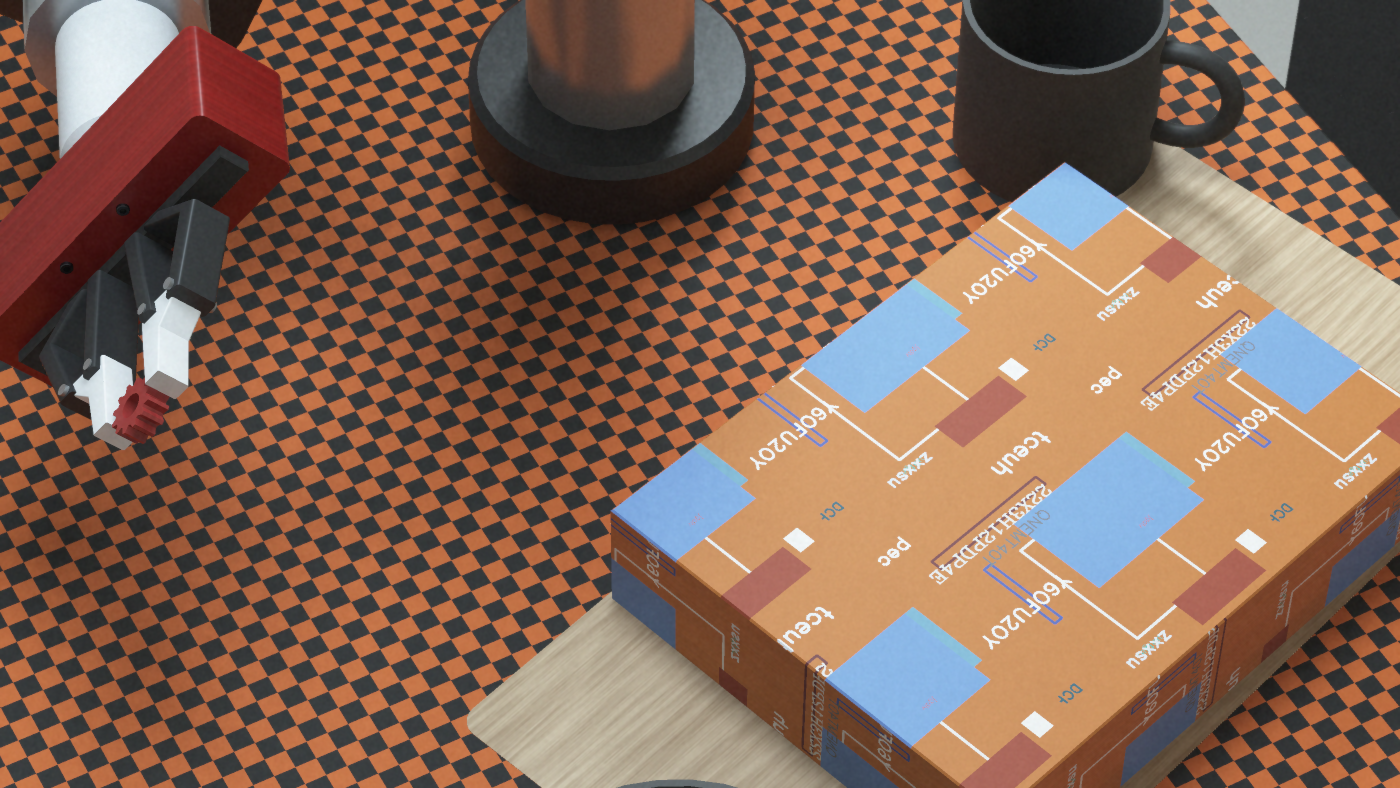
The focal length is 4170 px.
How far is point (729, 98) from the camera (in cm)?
175.8
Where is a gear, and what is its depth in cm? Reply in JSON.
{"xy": [139, 412], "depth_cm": 145.1}
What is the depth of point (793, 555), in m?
1.57
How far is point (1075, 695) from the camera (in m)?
1.53
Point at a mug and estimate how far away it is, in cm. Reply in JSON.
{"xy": [1077, 107], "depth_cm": 171.7}
